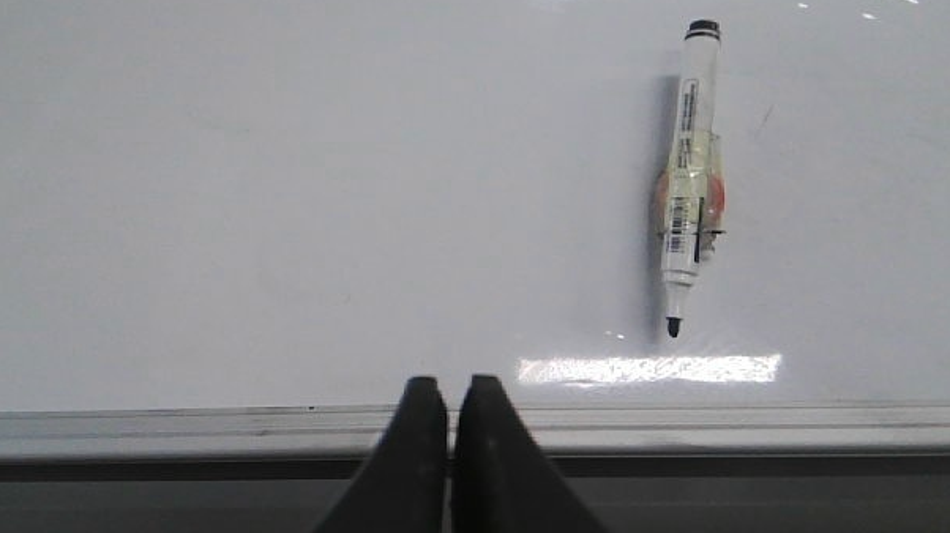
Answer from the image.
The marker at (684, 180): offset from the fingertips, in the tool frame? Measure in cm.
Right 10.1 cm, then down 3.1 cm, then forward 21.3 cm
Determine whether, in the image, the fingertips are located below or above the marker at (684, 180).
Below
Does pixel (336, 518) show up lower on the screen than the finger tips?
Yes
